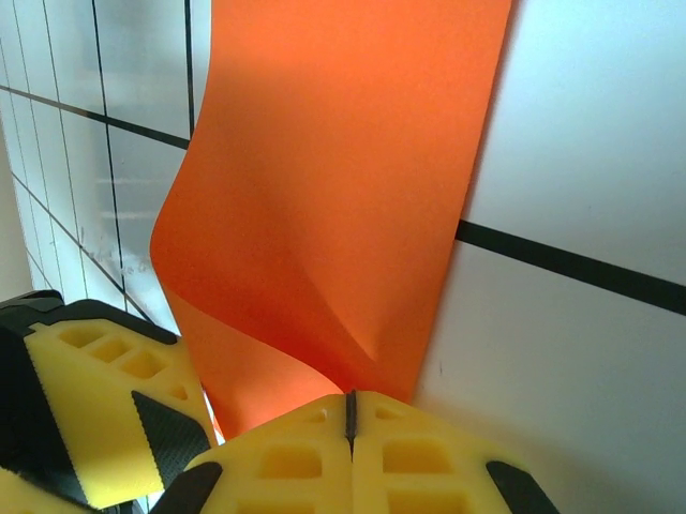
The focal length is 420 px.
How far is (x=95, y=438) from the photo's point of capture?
117 millimetres

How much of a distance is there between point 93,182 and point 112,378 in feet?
0.629

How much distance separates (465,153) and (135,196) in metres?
0.182

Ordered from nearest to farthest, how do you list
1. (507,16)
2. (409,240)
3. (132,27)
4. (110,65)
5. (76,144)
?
1. (507,16)
2. (409,240)
3. (132,27)
4. (110,65)
5. (76,144)

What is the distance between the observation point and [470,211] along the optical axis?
0.254 ft

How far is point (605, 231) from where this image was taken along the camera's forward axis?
6.2cm

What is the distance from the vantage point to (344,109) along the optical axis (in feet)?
0.304

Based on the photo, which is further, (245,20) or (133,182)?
(133,182)

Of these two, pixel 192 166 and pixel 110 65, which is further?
pixel 110 65

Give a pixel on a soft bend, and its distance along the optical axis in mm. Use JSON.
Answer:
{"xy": [354, 161], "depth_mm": 92}

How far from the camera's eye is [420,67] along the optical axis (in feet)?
0.253

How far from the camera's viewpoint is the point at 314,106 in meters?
0.099

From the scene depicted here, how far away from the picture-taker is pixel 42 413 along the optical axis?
0.405 feet

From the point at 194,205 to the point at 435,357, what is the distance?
0.091 m

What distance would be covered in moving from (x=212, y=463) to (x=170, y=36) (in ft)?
0.476

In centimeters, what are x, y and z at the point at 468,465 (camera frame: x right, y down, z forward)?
(1.9, 3.0, 6.2)

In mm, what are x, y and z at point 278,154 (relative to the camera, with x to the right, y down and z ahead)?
(-17, -28, 110)

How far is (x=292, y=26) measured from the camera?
0.099 m
